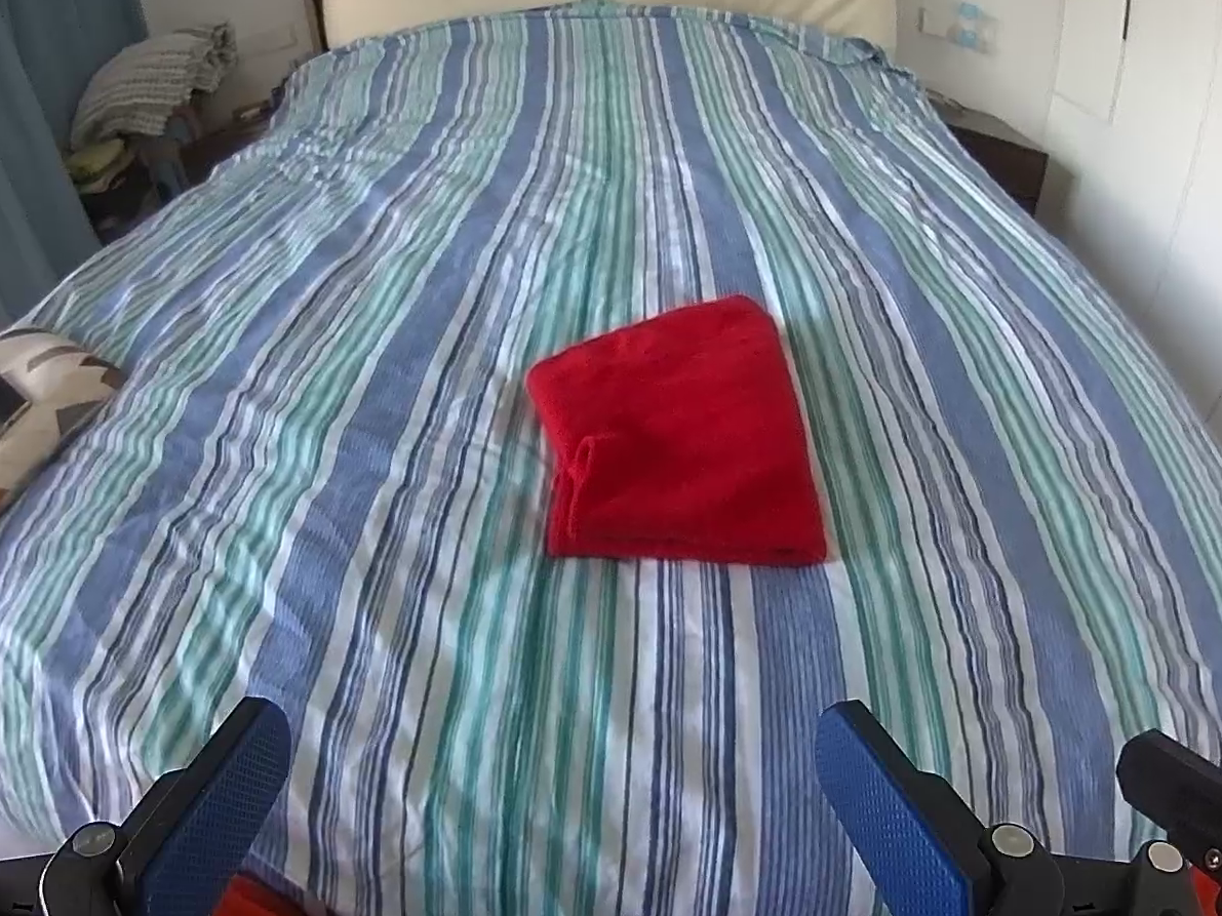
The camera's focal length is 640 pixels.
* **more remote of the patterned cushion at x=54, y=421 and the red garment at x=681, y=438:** The patterned cushion
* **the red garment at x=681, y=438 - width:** 19 centimeters
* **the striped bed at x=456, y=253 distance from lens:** 71 centimeters
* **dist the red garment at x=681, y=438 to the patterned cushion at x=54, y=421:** 66 centimeters
